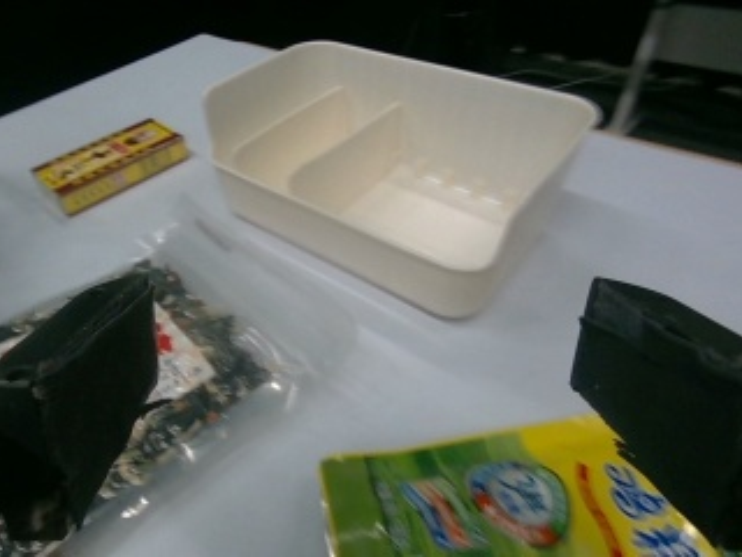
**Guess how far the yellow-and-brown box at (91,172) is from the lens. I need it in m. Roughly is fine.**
0.42

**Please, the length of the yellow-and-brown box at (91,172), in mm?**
117

